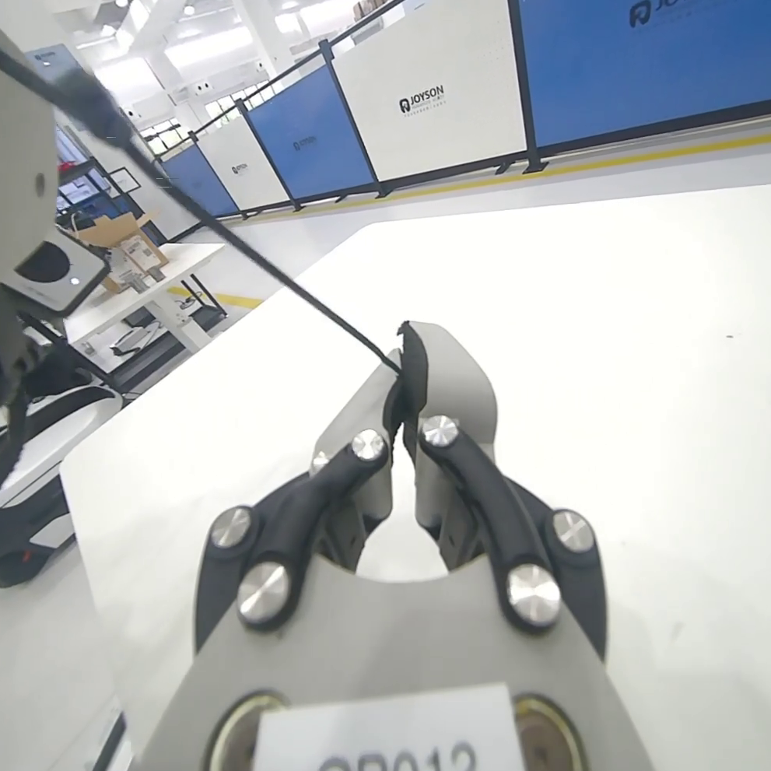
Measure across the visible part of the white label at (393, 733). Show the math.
Real size ≈ 3.2 cm
Opposite edges: (258, 733), (516, 733)
Size in the image = 516 - 258 = 258 px
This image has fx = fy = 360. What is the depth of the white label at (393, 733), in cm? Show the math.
Distance = focal length × real size / size in the image = 360 × 3.2 / 258 = 4.5 cm
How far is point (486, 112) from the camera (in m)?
2.138
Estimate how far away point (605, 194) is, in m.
1.669
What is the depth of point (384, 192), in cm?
290.3
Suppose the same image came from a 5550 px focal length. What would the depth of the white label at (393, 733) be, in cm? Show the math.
Distance = focal length × real size / size in the image = 5550 × 3.2 / 258 = 68.8 cm
